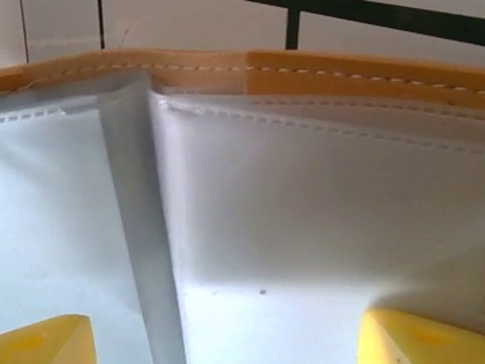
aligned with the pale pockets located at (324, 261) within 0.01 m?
no

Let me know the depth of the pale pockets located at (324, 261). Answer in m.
0.086

